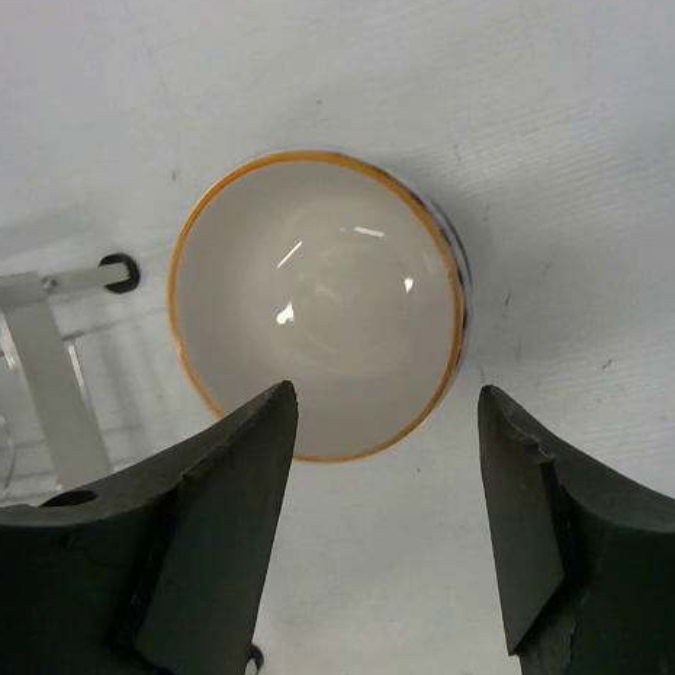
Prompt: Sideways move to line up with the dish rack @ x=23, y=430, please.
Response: The side-to-side move that centers the gripper on the dish rack @ x=23, y=430 is 25.0cm left.

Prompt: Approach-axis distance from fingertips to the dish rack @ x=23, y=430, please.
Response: Along the tool axis, the dish rack @ x=23, y=430 sits beyond the tool tip by 10.4cm.

